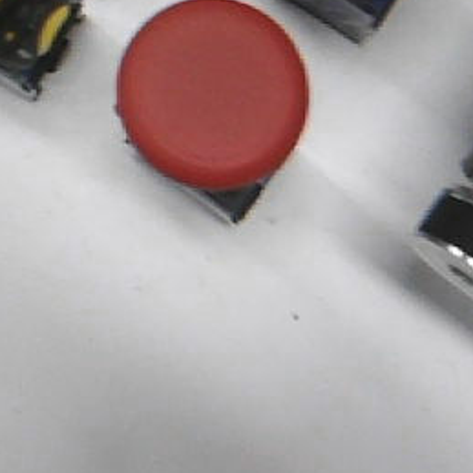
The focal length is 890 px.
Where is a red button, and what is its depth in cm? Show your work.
Position in the image: (212, 83)
Edges: (146, 25), (282, 162)
Apparent size = √((282 − 146)² + (162 − 25)²) = 193 px
Real size ≈ 3.8 cm
Depth = focal length × real size ÷ apparent size = 890 × 3.8 ÷ 193 = 17.5 cm
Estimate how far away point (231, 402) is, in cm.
24.4
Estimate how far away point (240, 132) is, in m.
0.176
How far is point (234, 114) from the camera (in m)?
0.176
